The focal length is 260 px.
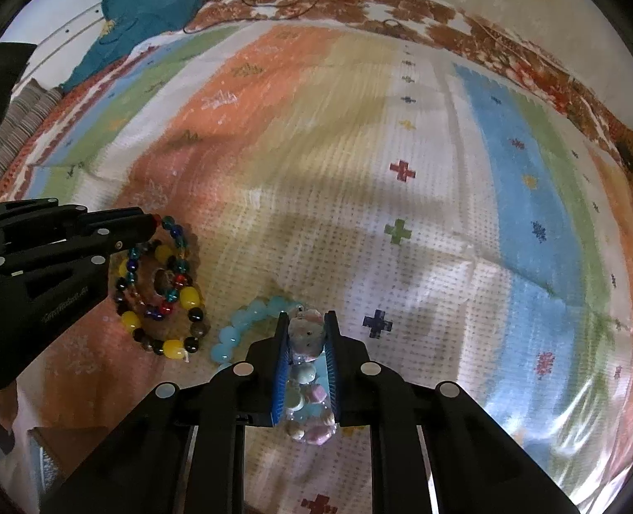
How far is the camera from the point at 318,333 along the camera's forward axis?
10.9 centimetres

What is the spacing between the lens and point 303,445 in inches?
4.28

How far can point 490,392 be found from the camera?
0.373 ft

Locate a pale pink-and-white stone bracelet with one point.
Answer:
[307, 350]

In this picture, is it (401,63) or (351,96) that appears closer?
(351,96)

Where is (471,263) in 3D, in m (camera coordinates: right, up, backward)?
(0.099, -0.004, -0.141)

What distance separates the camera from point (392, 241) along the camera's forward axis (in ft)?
0.493

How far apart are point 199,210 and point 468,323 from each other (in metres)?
0.190

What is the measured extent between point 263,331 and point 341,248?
0.216 feet

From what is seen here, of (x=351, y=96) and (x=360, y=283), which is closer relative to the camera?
(x=360, y=283)

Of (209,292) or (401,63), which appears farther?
(401,63)

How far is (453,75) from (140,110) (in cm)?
43.0

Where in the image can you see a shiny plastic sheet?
(561,383)

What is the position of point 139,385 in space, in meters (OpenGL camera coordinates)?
(-0.111, -0.081, -0.117)

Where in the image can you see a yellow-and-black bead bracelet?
[161,304]

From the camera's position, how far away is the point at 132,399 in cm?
11.3

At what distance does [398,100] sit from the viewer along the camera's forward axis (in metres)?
0.215

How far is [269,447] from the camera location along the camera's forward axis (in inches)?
4.25

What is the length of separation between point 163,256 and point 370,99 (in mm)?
229

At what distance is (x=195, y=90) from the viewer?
0.745 feet
